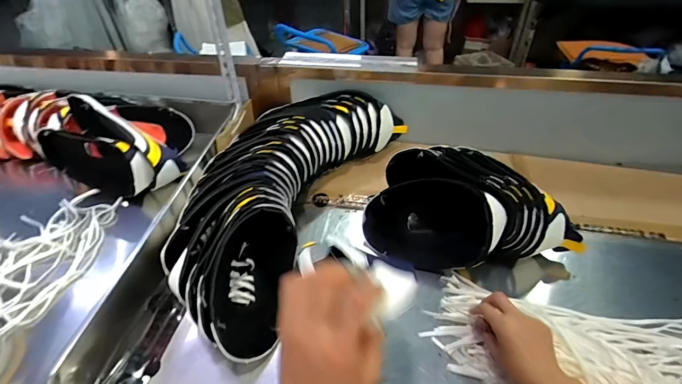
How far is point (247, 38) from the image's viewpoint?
7.349ft

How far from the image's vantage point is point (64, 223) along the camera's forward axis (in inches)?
28.44

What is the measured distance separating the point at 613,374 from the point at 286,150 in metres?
0.579

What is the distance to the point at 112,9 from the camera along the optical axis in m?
2.301

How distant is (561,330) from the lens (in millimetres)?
510

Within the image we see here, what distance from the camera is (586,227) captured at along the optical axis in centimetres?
66.3

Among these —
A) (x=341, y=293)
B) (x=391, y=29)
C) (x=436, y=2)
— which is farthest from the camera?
(x=391, y=29)

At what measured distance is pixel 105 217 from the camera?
72.8 centimetres

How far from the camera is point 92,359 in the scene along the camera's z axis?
51.3 centimetres

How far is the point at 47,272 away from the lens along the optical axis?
0.639m

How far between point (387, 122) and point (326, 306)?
23.54 inches

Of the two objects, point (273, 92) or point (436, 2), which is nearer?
point (273, 92)

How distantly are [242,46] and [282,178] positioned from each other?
1.475 m

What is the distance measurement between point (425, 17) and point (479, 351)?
2.124 meters

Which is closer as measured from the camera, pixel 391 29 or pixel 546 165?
pixel 546 165

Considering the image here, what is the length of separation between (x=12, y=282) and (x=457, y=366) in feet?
2.390

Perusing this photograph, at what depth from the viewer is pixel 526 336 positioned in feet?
1.447

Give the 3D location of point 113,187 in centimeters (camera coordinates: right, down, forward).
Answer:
(-48.4, -1.0, 78.2)

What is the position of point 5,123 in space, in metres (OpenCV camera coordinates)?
(-0.770, -0.156, 0.844)

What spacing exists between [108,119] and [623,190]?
3.461 feet

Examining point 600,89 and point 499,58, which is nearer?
point 600,89

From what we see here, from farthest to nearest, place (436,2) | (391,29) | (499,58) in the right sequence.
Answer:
(391,29) > (499,58) > (436,2)

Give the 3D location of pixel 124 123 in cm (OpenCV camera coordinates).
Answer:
(-42.1, -13.4, 71.5)
